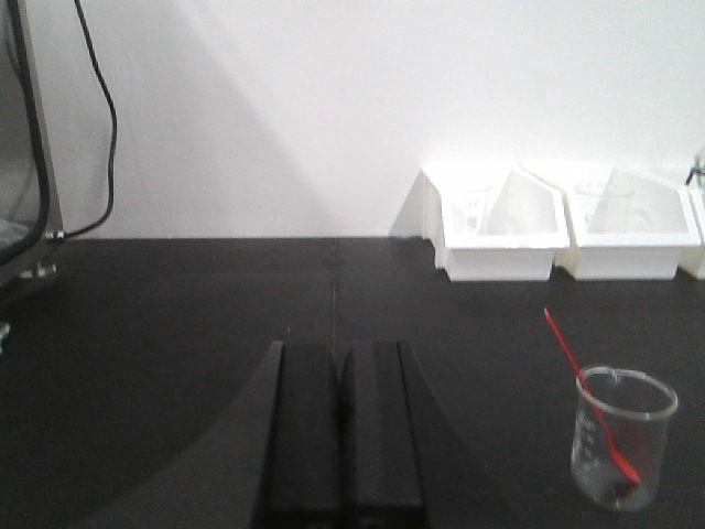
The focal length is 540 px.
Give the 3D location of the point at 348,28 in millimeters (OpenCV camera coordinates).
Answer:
(12, -319, 818)

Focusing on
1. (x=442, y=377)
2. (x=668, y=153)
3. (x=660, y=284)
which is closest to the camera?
(x=442, y=377)

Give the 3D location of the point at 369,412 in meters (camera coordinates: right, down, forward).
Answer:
(0.005, 0.028, 0.089)

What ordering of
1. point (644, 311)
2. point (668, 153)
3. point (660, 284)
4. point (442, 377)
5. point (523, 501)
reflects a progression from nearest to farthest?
point (523, 501) → point (442, 377) → point (644, 311) → point (660, 284) → point (668, 153)

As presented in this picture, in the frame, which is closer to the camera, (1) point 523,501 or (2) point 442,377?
(1) point 523,501

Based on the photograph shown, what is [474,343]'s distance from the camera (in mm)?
556

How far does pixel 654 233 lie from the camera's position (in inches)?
28.94

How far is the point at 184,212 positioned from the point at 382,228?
0.330 metres

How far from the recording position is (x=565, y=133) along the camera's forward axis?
0.868 meters

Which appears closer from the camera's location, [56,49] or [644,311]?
[644,311]

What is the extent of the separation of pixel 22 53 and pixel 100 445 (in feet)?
1.720

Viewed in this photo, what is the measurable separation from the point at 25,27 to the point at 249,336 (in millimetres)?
499

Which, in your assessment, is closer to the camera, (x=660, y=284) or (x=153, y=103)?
(x=660, y=284)

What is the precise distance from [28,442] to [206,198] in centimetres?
52.8

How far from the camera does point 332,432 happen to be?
8.8cm

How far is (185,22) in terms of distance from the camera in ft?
2.672

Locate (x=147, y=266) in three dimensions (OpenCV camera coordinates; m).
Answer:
(-0.277, 0.037, 0.781)

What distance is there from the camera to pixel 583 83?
84.5cm

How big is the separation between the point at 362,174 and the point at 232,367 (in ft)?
1.497

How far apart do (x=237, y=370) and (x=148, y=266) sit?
336 mm

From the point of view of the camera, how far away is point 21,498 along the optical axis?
1.184 ft

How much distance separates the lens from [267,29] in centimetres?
81.8

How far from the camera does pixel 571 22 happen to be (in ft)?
2.682
